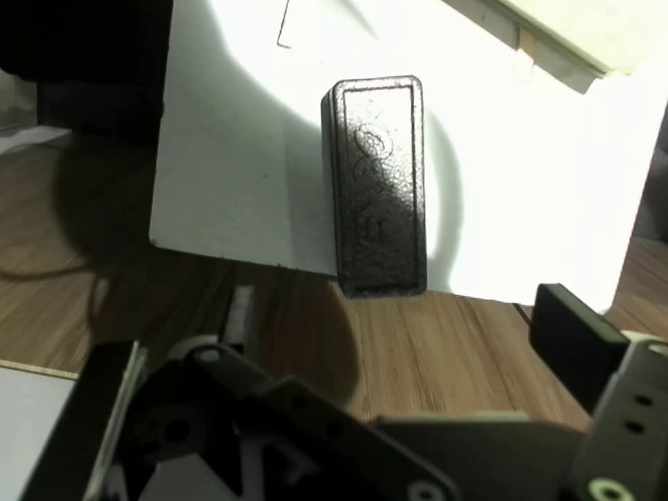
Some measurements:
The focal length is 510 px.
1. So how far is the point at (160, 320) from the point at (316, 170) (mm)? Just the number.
318
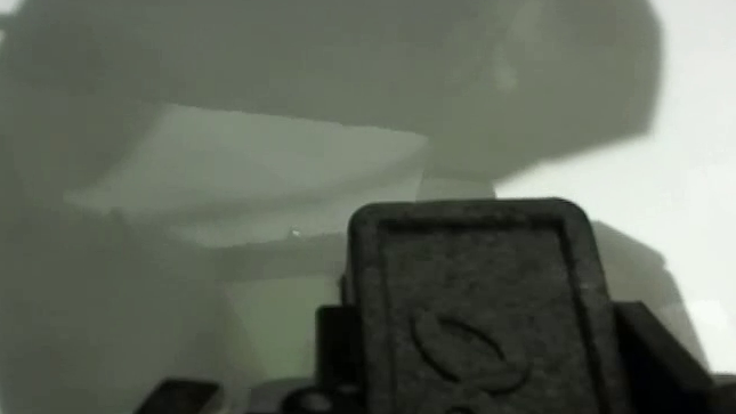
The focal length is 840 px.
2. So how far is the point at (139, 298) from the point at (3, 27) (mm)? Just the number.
141
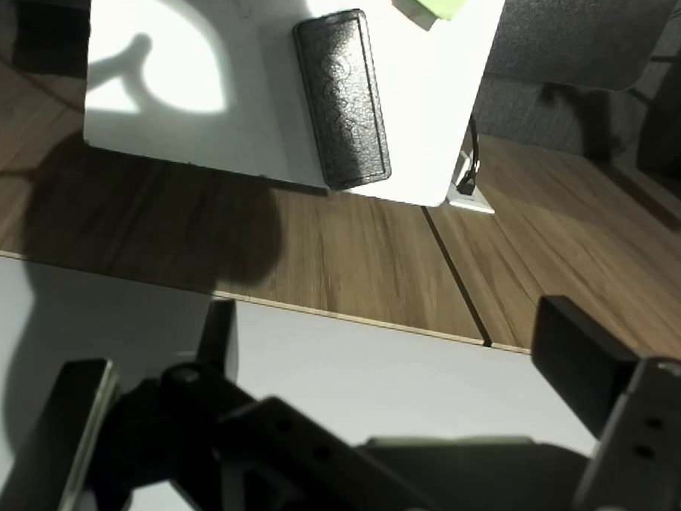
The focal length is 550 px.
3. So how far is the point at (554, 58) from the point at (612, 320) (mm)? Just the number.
436
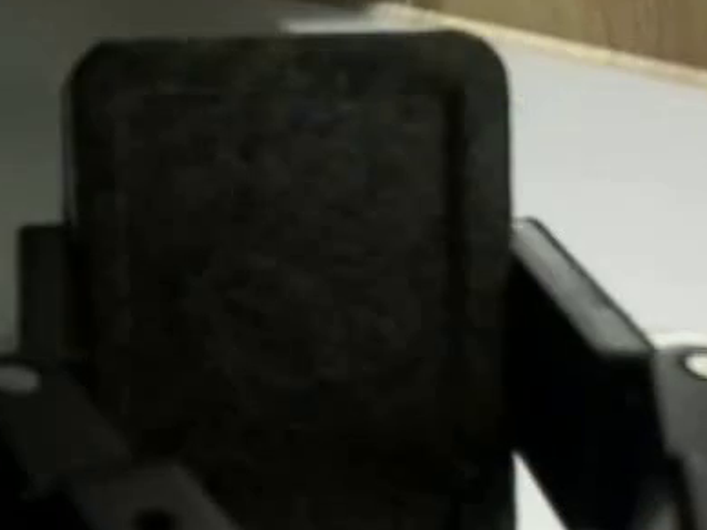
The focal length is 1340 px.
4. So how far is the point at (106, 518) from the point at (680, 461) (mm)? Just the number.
46
